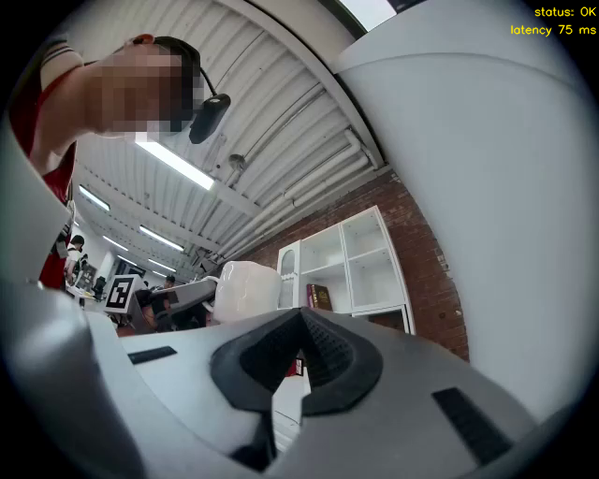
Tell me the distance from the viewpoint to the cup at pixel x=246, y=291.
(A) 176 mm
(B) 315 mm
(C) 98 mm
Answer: A
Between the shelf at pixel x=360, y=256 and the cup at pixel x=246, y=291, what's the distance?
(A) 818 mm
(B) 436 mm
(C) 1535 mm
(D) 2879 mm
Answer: A
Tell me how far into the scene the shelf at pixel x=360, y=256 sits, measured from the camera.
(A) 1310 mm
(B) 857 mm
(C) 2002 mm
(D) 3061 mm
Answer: B
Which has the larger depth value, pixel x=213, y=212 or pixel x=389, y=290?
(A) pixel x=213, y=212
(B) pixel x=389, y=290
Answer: A
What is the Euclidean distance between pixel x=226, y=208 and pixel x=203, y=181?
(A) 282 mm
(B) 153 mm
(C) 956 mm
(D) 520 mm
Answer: C
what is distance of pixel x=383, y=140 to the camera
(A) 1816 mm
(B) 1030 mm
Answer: B
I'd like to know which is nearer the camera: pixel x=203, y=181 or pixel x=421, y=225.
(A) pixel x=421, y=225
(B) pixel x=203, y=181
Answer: A
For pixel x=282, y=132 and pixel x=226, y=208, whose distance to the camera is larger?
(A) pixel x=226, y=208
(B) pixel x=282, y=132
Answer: A
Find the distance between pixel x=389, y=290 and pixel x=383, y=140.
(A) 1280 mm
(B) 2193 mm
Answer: A
